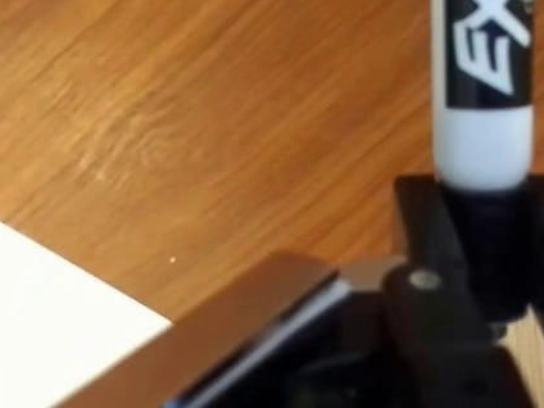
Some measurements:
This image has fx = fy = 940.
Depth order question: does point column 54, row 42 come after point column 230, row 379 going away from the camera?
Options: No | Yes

Yes

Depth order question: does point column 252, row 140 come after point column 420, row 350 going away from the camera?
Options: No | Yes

Yes

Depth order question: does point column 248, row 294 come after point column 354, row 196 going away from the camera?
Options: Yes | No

No

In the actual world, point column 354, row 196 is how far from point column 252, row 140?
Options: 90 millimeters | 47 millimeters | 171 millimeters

47 millimeters

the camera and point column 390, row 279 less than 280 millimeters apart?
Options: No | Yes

Yes

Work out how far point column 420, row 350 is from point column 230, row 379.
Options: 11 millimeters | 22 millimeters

22 millimeters

